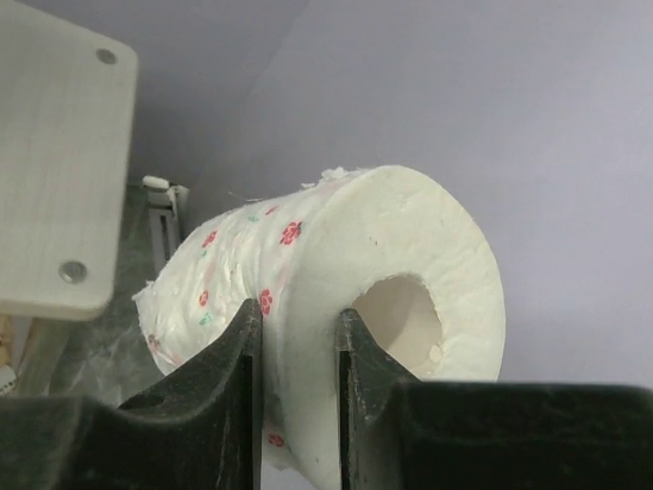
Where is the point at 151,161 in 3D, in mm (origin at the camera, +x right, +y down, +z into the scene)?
(-252, -121, 676)

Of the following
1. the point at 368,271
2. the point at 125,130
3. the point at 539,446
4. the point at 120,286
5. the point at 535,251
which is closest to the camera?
the point at 539,446

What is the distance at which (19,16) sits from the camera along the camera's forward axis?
0.290m

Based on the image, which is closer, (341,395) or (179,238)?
(341,395)

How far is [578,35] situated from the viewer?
10.13 inches

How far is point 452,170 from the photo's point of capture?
322 millimetres

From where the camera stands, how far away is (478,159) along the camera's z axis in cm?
30.5

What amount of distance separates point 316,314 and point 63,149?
20.9 centimetres

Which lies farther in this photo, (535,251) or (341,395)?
(535,251)

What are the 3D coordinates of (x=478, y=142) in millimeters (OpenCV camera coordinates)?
(99, -67, 306)

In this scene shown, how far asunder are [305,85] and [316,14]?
0.225 feet

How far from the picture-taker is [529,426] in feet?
0.109

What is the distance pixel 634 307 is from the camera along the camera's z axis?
22.4 cm

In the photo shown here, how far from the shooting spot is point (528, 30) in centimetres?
28.2

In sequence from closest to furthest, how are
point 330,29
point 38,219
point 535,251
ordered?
point 38,219, point 535,251, point 330,29

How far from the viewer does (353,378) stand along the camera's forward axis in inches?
3.41

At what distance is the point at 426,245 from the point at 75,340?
51.5 cm

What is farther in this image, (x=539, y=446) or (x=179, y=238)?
(x=179, y=238)

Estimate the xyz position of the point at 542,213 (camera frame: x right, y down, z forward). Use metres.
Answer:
(0.124, -0.018, 0.267)

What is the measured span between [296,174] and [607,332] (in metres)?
0.326

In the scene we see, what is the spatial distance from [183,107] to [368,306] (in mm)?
503

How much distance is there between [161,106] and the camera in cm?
58.8

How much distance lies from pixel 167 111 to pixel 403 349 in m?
0.522
